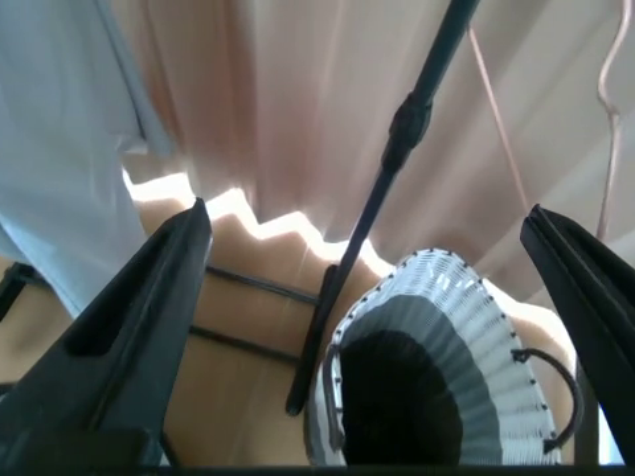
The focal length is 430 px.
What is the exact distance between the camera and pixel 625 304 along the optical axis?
0.10m

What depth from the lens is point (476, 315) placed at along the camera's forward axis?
0.72 metres

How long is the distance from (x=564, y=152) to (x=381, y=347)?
53.7cm

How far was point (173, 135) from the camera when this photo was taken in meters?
0.93

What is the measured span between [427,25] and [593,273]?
0.52m

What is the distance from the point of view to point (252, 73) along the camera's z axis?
70.0cm

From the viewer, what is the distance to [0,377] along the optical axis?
0.95 metres

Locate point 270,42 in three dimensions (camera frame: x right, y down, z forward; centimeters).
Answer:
(-6.8, -28.6, 63.3)

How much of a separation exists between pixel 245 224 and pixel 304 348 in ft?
1.16

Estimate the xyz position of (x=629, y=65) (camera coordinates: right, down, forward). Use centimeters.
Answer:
(41.7, -23.2, 55.1)

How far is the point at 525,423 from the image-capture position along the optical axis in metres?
0.63

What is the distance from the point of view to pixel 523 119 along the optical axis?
673mm

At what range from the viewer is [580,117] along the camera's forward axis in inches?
25.29

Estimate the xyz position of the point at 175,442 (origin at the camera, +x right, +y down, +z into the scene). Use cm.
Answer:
(-29.5, 42.6, 90.5)

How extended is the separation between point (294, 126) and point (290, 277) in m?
0.42

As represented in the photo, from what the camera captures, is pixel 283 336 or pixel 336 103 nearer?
pixel 336 103

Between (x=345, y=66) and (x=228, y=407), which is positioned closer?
(x=345, y=66)

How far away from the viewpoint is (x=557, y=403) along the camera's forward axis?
42.08 inches

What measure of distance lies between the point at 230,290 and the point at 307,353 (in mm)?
238

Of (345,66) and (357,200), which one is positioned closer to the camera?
(345,66)

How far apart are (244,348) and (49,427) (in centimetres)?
93.5
